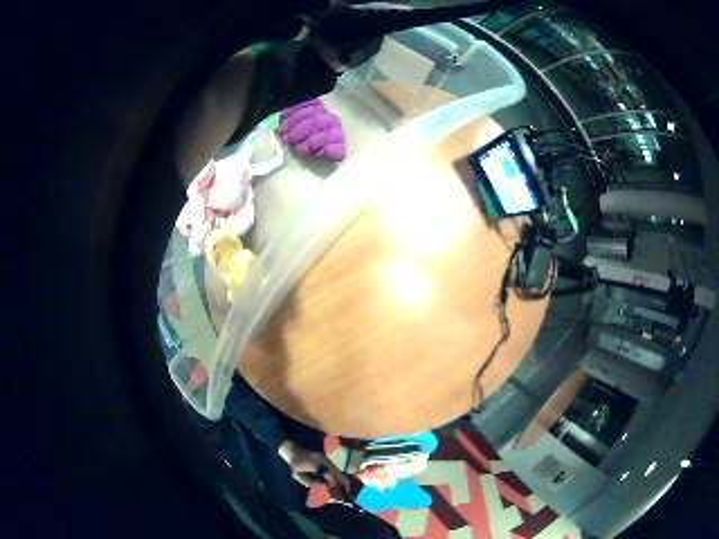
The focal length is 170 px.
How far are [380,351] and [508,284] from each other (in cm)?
28.5

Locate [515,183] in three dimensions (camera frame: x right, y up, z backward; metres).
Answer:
(0.174, 0.143, -0.207)

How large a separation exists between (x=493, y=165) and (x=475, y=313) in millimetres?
268

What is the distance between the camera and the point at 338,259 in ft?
0.78

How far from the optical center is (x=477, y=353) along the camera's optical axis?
328mm

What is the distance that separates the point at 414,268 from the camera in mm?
268

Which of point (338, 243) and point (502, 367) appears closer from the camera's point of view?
point (338, 243)

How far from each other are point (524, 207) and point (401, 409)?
45.2cm

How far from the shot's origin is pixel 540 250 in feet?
0.94

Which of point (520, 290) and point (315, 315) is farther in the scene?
point (520, 290)

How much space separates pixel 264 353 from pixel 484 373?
18.22 inches

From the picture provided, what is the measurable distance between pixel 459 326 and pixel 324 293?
9.59 inches

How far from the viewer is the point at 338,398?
269 millimetres

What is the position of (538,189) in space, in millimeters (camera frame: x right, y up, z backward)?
(193, 123, -181)

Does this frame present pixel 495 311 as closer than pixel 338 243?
No

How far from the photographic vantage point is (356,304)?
253mm

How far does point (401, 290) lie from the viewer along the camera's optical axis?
0.879 feet

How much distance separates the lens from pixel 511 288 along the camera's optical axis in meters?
0.33

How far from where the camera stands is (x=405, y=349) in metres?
0.28

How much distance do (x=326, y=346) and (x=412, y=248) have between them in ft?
0.69

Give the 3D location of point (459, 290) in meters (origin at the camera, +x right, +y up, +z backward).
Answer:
(0.102, -0.027, -0.294)
